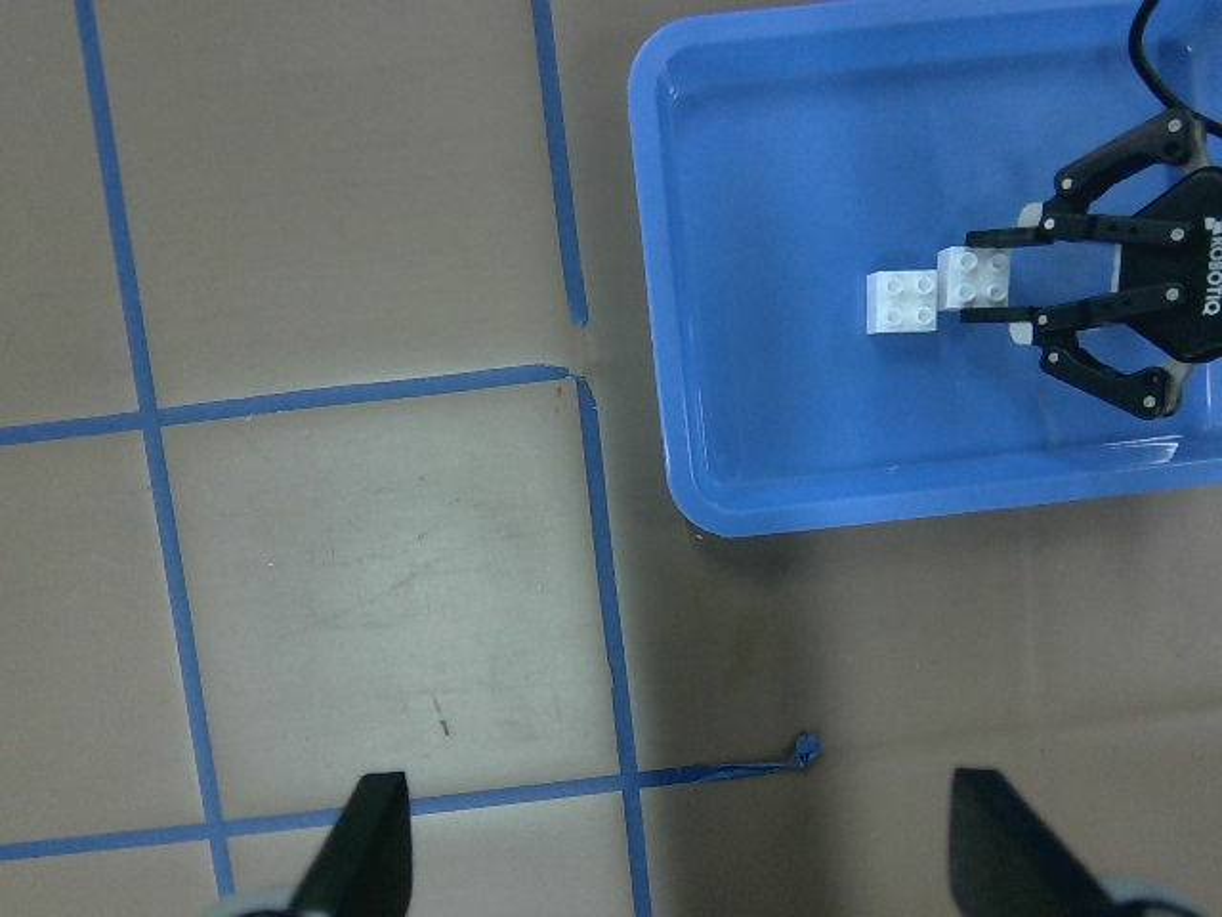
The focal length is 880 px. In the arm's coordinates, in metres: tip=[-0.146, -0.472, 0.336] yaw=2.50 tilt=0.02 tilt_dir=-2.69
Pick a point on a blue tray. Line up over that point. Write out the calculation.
Blue tray: at (825, 144)
Where the gripper would land: (632, 512)
Gap right in the image ~ 0.108 m
Gap up in the image ~ 0.202 m
Image right, in the arm's axes = (cos(yaw), sin(yaw)) = (cos(2.50), sin(2.50)) = (-0.801, 0.598)
Image up, in the arm's axes = (-sin(yaw), cos(yaw)) = (-0.598, -0.801)
Move = gap right * image right + gap up * image up = 0.108 * (-0.801, 0.598) + 0.202 * (-0.598, -0.801) = (-0.207, -0.097) m
Target = tip + move = (-0.146, -0.472) + (-0.207, -0.097) = (-0.353, -0.569) m
Length of the move = sqrt((-0.207)**2 + (-0.097)**2) = 0.229 m
Lined up to begin with (within 0.02 m)? 0.229 >= 0.02, so no
